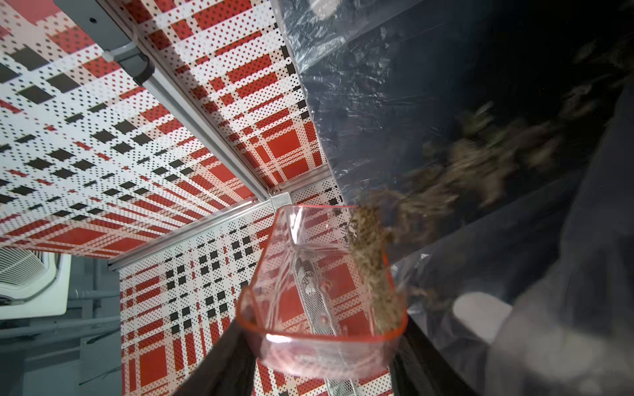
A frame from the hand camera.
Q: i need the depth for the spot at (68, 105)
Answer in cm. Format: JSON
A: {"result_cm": 29.1}
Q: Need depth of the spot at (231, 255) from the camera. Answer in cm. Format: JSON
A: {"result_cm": 66.5}
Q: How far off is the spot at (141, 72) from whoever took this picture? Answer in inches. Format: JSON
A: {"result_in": 9.8}
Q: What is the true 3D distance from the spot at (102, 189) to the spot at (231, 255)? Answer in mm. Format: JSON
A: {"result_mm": 336}
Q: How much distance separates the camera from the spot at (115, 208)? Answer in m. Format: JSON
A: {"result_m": 0.490}
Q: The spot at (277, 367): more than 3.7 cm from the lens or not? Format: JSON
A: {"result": true}
